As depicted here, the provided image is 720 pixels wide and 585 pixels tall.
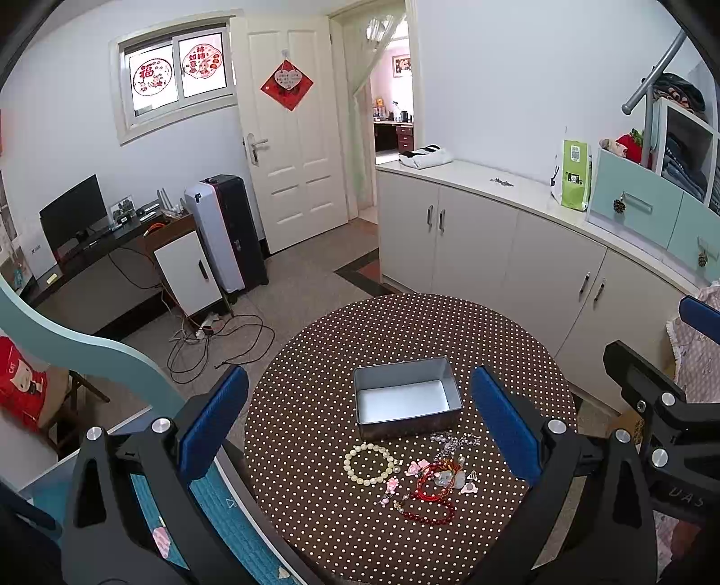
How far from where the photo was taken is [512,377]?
0.415m

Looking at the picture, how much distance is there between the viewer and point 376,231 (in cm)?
240.5

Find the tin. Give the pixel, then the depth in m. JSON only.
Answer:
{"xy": [407, 398], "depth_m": 0.405}

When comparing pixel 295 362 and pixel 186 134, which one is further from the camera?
pixel 186 134

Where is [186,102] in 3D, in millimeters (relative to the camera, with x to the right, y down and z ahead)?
(-1232, -1336, 1324)

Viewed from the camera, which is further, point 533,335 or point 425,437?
point 533,335

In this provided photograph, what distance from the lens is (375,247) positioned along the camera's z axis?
2179mm

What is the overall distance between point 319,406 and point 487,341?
330 mm

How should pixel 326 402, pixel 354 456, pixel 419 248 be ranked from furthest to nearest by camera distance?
pixel 419 248 > pixel 326 402 > pixel 354 456

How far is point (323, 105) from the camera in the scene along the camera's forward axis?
1.844 m

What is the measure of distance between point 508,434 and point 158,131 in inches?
85.47

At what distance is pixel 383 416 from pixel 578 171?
1.133 m

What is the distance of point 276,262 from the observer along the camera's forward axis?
2.117m

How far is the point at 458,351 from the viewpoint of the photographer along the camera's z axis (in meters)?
0.475

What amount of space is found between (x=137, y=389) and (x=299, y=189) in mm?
1930

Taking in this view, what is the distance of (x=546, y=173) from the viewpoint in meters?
1.061

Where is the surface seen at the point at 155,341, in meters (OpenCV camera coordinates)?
(-1.380, 0.337, 1.464)

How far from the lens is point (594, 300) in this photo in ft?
2.463
